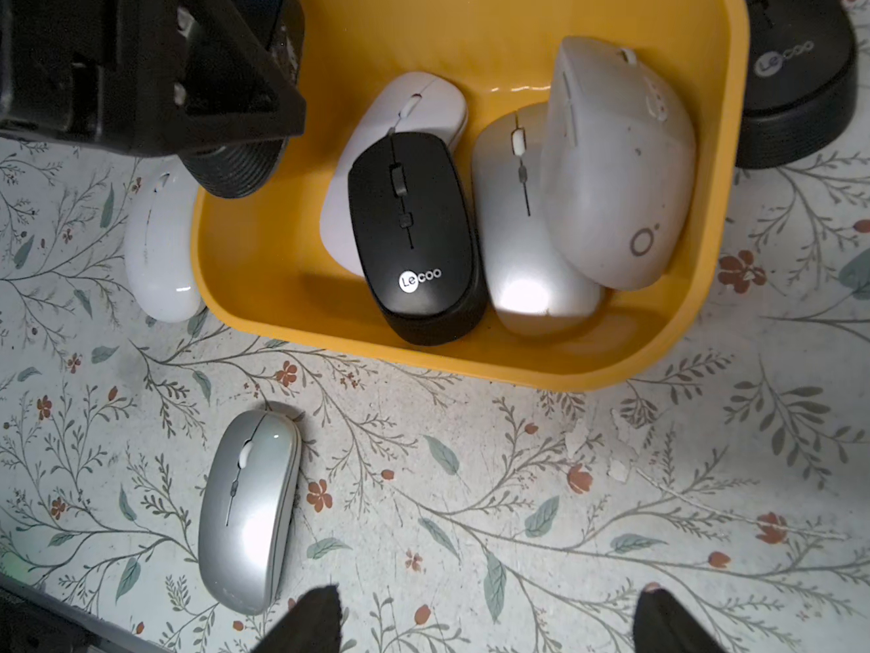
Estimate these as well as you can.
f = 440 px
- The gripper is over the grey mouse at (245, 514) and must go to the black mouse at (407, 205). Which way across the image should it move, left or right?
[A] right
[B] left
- A
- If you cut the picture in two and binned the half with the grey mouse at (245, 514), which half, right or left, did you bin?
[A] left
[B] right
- A
